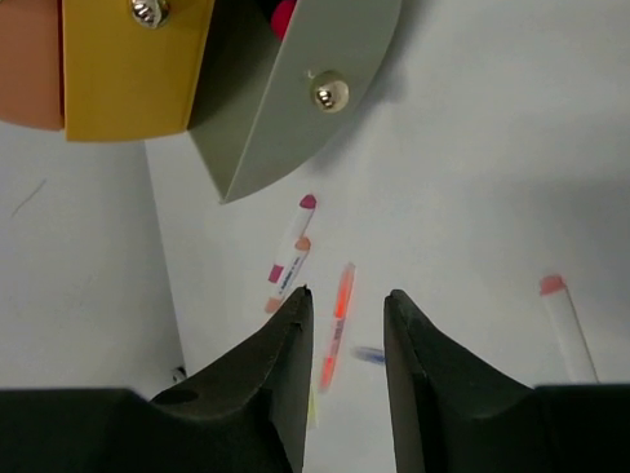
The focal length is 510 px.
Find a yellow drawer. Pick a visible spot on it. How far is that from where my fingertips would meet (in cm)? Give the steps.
Where the fingertips would meet: at (348, 298), depth ≈ 14.9 cm
Yellow drawer: at (132, 73), depth ≈ 30.4 cm
Forward = object depth - fingertip depth = 30.4 - 14.9 = 15.5 cm
Right of the fingertips ≈ -13.3 cm
Down from the fingertips ≈ -11.3 cm
Distance = √(forward² + right² + down²) = √(15.5² + (-13.3)² + (-11.3)²) = 23.3 cm
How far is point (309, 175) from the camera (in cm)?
43.0
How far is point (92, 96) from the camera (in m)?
0.305
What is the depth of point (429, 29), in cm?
29.8
